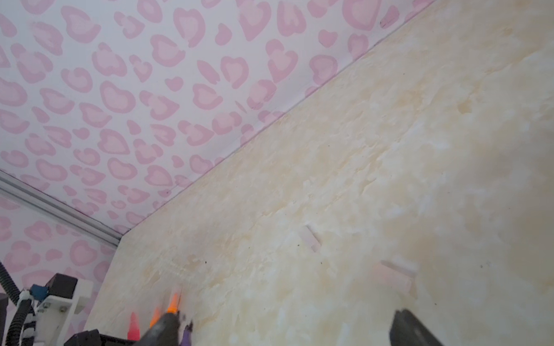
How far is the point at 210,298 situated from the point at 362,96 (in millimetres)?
383

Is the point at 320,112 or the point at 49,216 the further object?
the point at 49,216

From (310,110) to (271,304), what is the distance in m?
0.33

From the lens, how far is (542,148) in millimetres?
244

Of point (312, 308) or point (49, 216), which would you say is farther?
point (49, 216)

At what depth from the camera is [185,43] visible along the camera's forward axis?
54.4cm

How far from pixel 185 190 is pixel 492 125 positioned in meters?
0.64

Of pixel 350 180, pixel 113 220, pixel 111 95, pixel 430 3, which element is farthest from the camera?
pixel 113 220

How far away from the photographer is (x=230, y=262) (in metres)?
0.45

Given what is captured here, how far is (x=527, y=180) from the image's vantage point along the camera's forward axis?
238mm

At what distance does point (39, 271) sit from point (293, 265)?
0.73m

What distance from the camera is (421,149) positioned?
0.33 m

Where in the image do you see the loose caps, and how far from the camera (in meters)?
(396,278), 0.266 meters

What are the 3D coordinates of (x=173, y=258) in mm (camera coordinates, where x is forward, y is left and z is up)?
(572, 207, -161)

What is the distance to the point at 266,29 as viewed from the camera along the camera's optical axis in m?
0.53

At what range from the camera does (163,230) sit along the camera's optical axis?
680 millimetres

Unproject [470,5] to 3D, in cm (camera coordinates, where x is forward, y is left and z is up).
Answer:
(40.3, -28.7, 23.3)

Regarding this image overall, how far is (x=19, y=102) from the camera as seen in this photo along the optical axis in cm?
61.5
